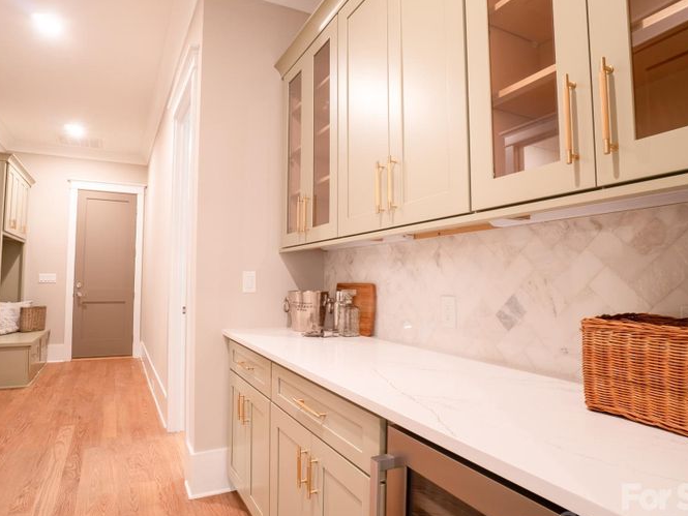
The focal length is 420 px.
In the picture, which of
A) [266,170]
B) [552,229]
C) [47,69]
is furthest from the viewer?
[47,69]

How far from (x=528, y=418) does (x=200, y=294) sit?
177cm

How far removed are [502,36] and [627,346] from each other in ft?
2.76

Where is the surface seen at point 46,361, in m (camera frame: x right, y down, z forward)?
(-3.93, 1.36, 5.12)

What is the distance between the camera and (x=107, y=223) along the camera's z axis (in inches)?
227

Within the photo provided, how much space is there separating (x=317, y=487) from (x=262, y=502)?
0.59 m

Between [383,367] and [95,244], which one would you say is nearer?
[383,367]

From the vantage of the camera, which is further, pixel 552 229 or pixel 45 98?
pixel 45 98

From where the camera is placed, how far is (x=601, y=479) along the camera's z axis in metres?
0.64

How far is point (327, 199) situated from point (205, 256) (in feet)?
2.57

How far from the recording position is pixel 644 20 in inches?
34.5

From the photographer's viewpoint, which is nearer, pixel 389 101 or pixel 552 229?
pixel 552 229

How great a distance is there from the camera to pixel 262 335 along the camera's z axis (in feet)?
6.84

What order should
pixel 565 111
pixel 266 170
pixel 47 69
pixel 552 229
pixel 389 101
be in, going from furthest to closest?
pixel 47 69 → pixel 266 170 → pixel 389 101 → pixel 552 229 → pixel 565 111

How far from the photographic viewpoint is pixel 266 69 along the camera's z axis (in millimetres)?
2502

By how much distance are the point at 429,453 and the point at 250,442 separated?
125cm

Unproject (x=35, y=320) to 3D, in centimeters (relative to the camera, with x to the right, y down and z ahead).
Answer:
(-375, 76, 471)

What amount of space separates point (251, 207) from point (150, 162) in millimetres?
4009

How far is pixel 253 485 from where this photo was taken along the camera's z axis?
1797mm

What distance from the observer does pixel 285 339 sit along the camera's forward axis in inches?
76.9

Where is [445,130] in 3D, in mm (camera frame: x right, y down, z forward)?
(306, -393, 1318)

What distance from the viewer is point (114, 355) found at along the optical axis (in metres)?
5.69

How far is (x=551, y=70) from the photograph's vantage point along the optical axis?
1039 millimetres
